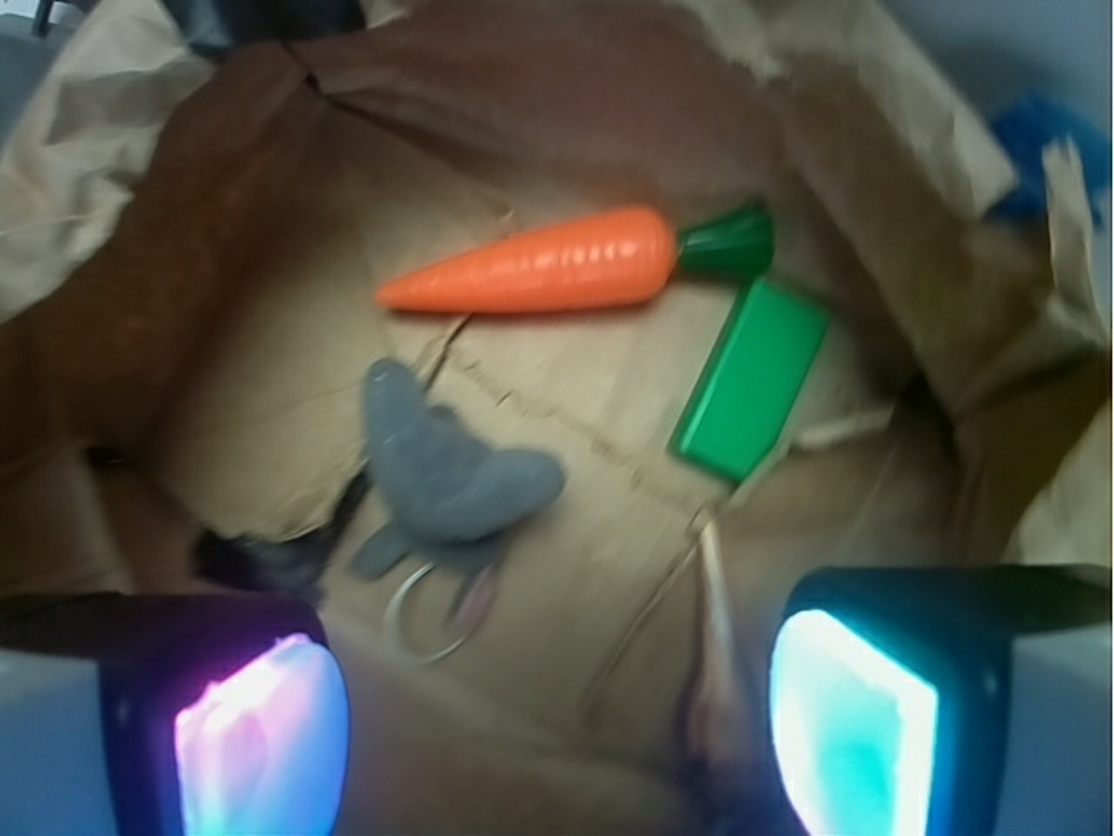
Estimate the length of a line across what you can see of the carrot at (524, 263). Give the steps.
Actual size ≈ 2.6 cm
Edge pixels: (517, 234), (537, 313)
Size in pixels = √((537 − 517)² + (313 − 234)²) = 81 px
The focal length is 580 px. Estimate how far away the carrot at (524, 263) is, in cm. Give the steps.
Distance = focal length × actual size ÷ size in pixels = 580 × 2.6 ÷ 81 = 18.6 cm
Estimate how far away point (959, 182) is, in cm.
11.0
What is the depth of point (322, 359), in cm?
20.5
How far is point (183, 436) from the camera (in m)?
0.205
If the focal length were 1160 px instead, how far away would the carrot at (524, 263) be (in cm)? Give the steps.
Distance = focal length × actual size ÷ size in pixels = 1160 × 2.6 ÷ 81 = 37.2 cm
